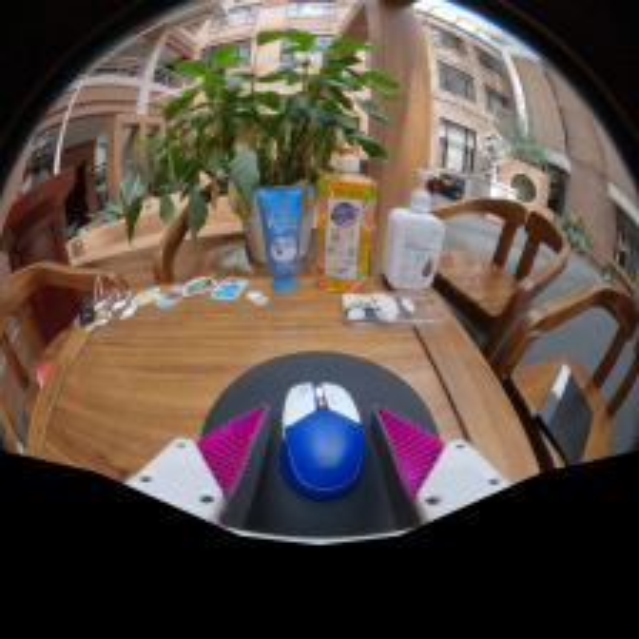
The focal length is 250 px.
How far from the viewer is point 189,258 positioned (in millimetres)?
1261

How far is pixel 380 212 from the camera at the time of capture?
1368 mm

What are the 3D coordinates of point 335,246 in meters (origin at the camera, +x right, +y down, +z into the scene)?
(0.022, -0.102, 0.344)

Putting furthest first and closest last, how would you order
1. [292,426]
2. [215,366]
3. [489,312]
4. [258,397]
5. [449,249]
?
[449,249]
[489,312]
[215,366]
[258,397]
[292,426]

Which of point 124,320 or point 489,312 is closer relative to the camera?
point 124,320

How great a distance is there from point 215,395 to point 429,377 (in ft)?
0.752

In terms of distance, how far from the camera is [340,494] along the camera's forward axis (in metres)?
0.144

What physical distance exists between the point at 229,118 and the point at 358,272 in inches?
23.29

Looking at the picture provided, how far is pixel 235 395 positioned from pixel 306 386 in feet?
0.241

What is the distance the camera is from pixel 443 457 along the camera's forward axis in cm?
8.9

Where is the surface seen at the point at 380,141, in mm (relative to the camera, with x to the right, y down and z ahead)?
(345, -1006, 1116)

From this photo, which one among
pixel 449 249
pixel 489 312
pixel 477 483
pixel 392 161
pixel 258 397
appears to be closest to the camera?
pixel 477 483

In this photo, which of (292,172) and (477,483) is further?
(292,172)

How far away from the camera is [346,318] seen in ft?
1.075

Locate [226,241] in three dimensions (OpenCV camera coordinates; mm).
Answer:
(-507, -424, 1250)

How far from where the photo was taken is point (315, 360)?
0.884 ft

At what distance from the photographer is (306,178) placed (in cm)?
67.4

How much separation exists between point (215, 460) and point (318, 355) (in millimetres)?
191

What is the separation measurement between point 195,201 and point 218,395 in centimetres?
61.6

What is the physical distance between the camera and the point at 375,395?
234 mm

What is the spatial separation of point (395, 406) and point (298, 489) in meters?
0.122

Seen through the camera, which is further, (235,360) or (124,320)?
(124,320)

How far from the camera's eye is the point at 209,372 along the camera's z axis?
25.3 cm
